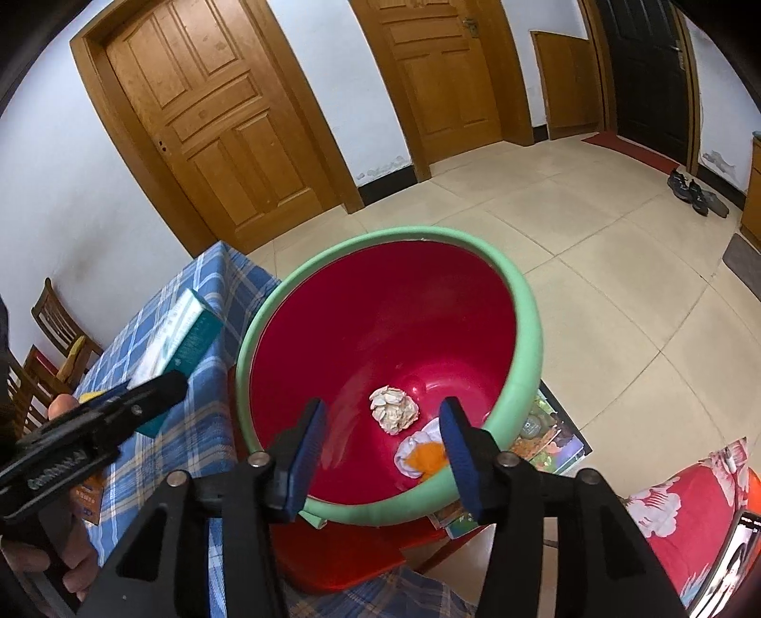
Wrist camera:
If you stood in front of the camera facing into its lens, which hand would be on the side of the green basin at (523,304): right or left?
left

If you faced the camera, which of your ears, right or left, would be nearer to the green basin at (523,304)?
left

